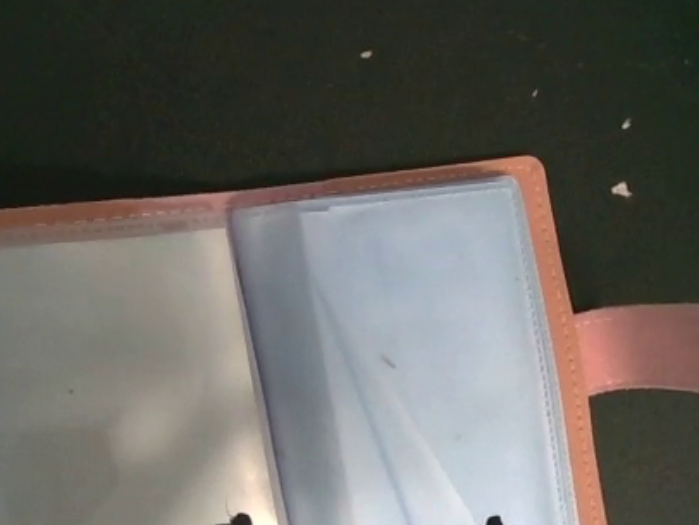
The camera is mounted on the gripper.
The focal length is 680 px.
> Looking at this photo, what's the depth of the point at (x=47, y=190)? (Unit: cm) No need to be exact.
Roughly 12cm.
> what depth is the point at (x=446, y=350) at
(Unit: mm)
Its depth is about 140mm.
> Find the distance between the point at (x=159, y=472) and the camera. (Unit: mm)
The camera is 117mm from the point at (x=159, y=472).
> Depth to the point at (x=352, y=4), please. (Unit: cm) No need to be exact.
Maybe 15cm.
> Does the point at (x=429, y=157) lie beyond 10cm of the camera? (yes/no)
Yes
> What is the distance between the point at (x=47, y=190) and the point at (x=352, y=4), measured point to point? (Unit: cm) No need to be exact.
About 7cm, straight-line.
